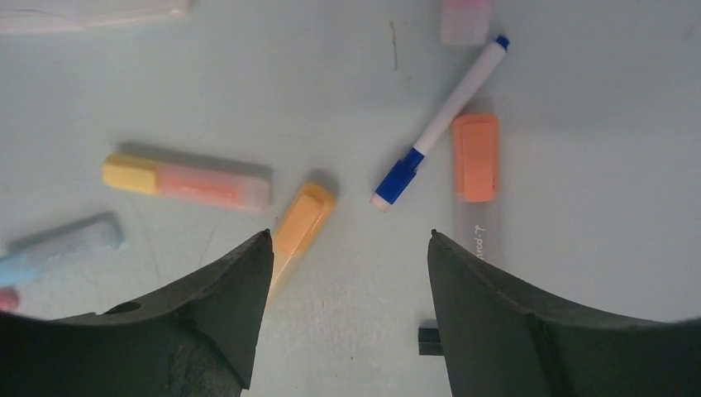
* **the yellow highlighter located at (312, 206) along-axis offset from the jaw tips:** 47 millimeters
* **jaw tips to the orange highlighter located at (475, 127) forward along the gripper's axis:** 61 millimeters
* **camera range to the pink highlighter located at (232, 190):** 223 millimeters
* **the yellow highlighter located at (312, 206) sideways correction:** 22 millimeters to the left
* **TCP lateral offset to the pink highlighter located at (232, 190):** 74 millimeters to the left
